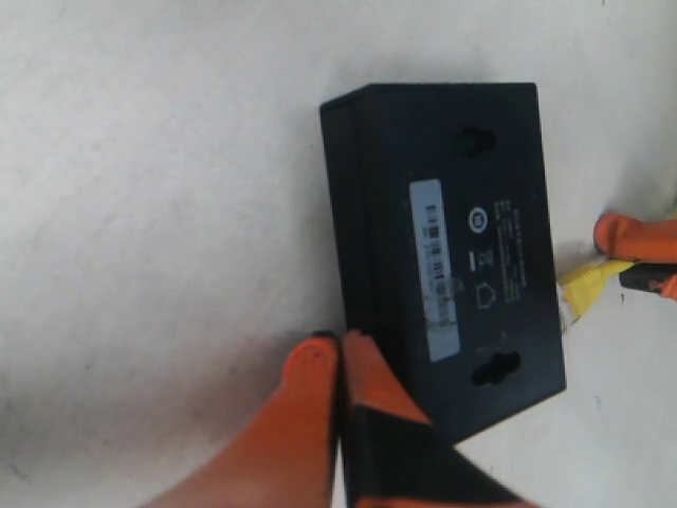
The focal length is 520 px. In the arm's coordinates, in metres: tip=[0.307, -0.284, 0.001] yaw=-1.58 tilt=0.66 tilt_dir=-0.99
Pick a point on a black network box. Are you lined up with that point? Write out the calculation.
Black network box: pixel (436, 171)
Spot straight below the gripper: (318, 358)
Gap right in the picture ≈ 0.015 m
Gap up in the picture ≈ 0.045 m
Picture right, in the arm's axes = (cos(yaw), sin(yaw)) = (cos(-1.58), sin(-1.58)) = (-0.009, -1.000)
Picture up, in the arm's axes = (-sin(yaw), cos(yaw)) = (1.000, -0.009)
Move = gap right · picture right + gap up · picture up = 0.015 · (-0.009, -1.000) + 0.045 · (1.000, -0.009) = (0.045, -0.015) m
Goal = tip + move = (0.307, -0.284) + (0.045, -0.015) = (0.352, -0.299) m
Distance to move = √(0.045² + (-0.015)²) = 0.047 m
Lined up (within 0.02 m)? 0.047 ≥ 0.02, so no
